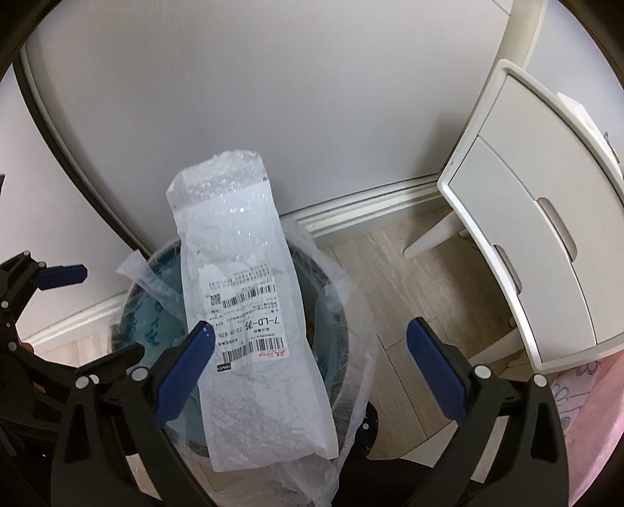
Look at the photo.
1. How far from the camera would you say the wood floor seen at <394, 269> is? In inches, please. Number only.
23.0
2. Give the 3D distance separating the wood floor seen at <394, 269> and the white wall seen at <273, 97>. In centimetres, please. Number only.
47.9
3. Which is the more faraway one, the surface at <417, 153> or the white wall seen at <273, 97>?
surface at <417, 153>
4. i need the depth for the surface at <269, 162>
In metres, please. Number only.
0.366
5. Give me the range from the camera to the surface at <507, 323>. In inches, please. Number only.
20.6
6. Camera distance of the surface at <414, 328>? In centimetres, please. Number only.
10.0
